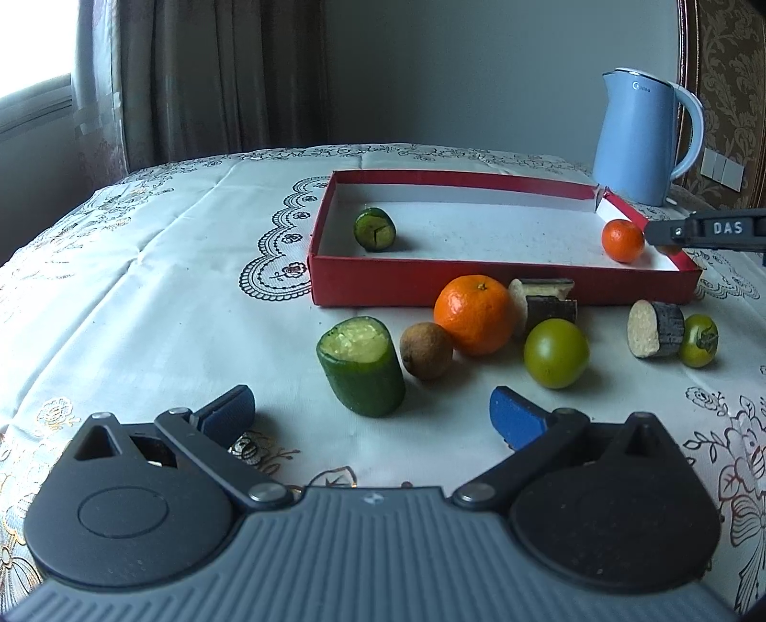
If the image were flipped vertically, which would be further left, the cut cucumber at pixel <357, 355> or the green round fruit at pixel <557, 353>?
the cut cucumber
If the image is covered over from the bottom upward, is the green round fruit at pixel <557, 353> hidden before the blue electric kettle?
yes
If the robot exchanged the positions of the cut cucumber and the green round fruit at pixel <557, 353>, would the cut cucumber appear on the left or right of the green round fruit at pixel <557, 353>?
right
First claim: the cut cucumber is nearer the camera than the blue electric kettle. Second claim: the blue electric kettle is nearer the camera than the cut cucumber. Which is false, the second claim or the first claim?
the second claim
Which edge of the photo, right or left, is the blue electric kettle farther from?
left
